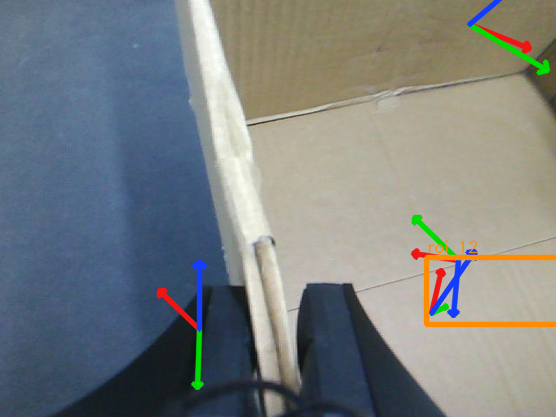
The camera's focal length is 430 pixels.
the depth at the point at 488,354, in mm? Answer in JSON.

{"value_mm": 290}

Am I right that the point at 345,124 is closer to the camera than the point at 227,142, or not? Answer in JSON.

{"value": false}

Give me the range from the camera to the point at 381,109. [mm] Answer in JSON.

{"value_mm": 357}

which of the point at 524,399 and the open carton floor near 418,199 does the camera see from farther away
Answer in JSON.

{"value": "open carton floor near 418,199"}

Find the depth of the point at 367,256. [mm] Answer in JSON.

{"value_mm": 305}

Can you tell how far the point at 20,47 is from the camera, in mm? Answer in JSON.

{"value_mm": 564}

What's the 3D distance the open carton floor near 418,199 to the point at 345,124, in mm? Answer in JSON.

{"value_mm": 81}

